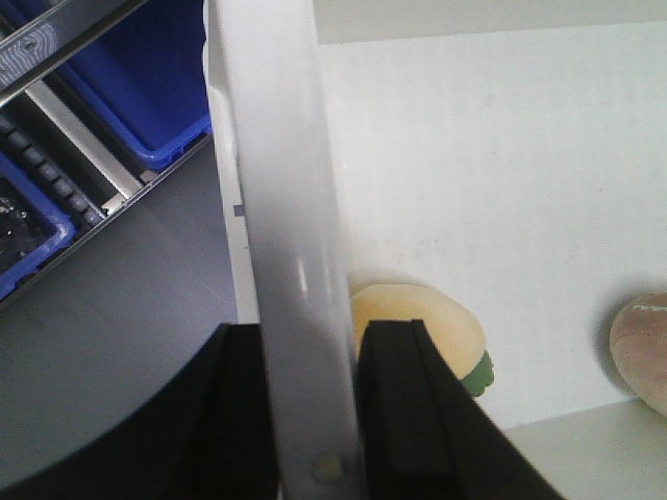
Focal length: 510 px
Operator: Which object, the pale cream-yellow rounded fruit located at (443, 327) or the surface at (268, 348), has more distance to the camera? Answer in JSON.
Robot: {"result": "pale cream-yellow rounded fruit located at (443, 327)"}
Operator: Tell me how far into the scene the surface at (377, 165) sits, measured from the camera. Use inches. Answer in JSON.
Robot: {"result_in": 12.6}
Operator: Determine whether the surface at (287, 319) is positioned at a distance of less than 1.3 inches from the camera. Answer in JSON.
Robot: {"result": false}
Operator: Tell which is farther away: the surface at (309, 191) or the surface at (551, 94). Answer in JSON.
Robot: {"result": "surface at (551, 94)"}
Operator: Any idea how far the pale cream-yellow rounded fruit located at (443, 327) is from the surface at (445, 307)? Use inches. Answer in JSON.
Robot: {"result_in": 0.6}
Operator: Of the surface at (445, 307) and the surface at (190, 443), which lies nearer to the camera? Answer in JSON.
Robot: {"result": "surface at (190, 443)"}
